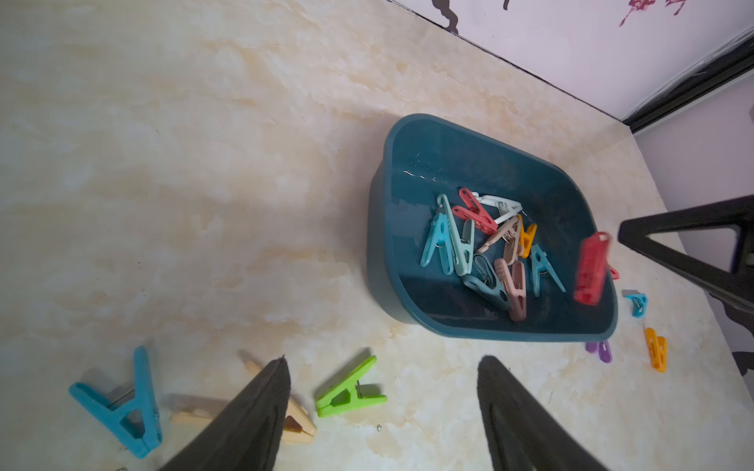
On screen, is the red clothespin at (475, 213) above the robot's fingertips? yes
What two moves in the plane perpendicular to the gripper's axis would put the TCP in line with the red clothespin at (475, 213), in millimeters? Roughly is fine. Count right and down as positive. (106, 29)
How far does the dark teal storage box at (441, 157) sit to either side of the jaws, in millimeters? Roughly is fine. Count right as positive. 62
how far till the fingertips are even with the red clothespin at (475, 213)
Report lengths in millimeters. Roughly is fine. 201
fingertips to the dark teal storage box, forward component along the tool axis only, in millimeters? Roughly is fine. 198
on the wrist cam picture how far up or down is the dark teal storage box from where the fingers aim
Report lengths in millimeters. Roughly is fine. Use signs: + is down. -28
